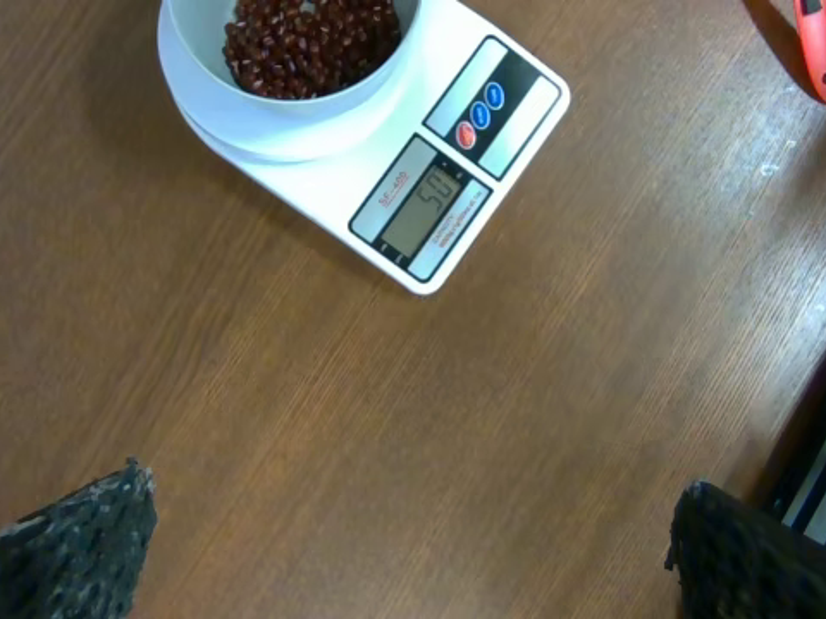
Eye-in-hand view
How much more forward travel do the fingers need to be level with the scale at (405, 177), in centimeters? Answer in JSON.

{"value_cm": 24.7}

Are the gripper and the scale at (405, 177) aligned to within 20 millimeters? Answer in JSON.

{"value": true}

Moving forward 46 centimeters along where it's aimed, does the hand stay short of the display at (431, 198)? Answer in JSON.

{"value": false}

